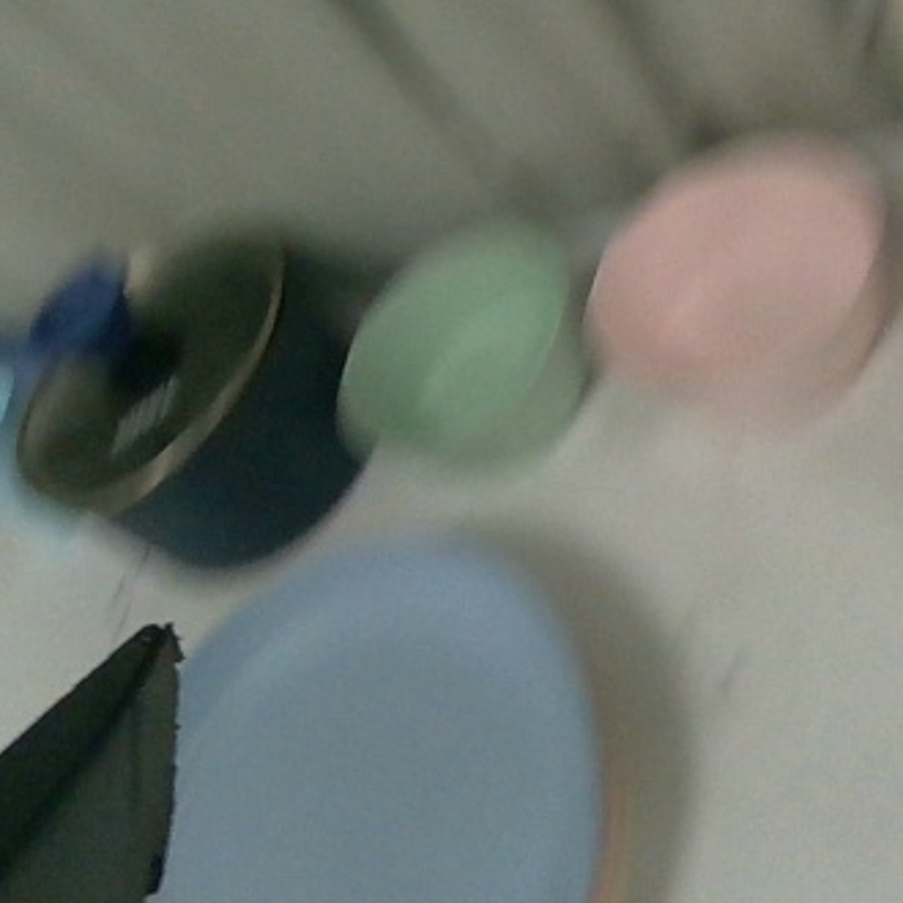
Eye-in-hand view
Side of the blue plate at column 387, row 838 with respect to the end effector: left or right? left
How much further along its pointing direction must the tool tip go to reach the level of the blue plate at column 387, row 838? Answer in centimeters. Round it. 19 cm
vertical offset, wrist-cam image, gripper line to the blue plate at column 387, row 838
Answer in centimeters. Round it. down 28 cm
